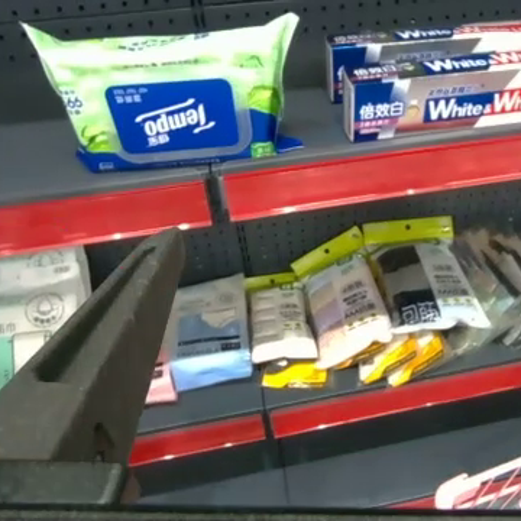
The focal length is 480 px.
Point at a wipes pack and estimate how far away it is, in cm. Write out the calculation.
Location: (162, 94)
Edges: (61, 97), (281, 89)
Size in the image = √((281 − 61)² + (97 − 89)²) = 220 px
Actual size ≈ 16.9 cm
Depth = focal length × actual size ÷ size in the image = 480 × 16.9 ÷ 220 = 36.9 cm
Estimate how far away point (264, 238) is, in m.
0.83
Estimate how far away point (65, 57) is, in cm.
35.1
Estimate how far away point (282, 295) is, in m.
0.80
